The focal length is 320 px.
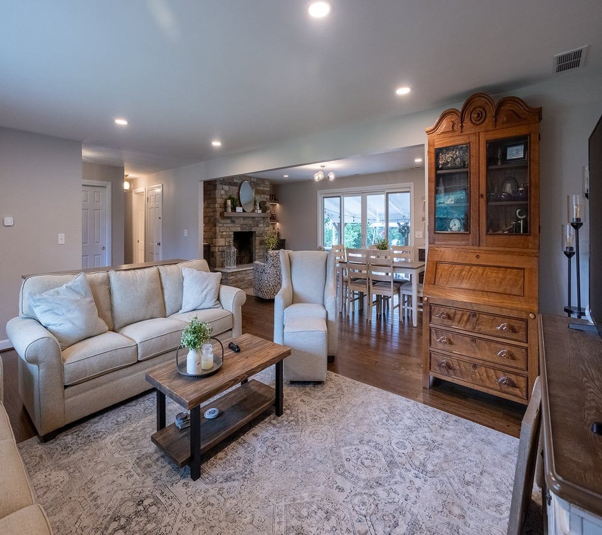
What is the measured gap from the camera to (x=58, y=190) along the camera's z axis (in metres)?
4.04

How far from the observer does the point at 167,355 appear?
269cm

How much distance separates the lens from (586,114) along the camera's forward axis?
2.38 metres

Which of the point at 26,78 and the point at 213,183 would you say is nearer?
the point at 26,78

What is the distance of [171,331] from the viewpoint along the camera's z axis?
271 centimetres

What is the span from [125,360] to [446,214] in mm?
2901

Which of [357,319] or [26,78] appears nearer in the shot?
[26,78]

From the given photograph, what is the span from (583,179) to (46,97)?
443cm

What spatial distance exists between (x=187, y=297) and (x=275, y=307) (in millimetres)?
927

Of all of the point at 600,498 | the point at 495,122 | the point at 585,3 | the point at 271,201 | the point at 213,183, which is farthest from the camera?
the point at 271,201

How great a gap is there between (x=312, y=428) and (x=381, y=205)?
19.5ft

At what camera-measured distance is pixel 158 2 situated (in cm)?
162

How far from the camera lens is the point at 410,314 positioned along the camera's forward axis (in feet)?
16.2

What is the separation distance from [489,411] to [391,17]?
267 cm

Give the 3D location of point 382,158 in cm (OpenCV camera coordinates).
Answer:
(141, -188, 547)

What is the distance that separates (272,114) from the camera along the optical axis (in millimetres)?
3209

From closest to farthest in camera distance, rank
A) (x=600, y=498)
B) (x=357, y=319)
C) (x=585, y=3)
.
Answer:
(x=600, y=498) < (x=585, y=3) < (x=357, y=319)

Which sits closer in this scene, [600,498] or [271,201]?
[600,498]

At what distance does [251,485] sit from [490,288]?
2128mm

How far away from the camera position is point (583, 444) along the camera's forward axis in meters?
0.73

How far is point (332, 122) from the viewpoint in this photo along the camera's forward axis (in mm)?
3486

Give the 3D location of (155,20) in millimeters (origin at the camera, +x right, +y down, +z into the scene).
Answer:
(-811, -1377, 1766)

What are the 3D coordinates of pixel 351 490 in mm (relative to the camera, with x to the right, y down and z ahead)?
(261, 1145, 1627)
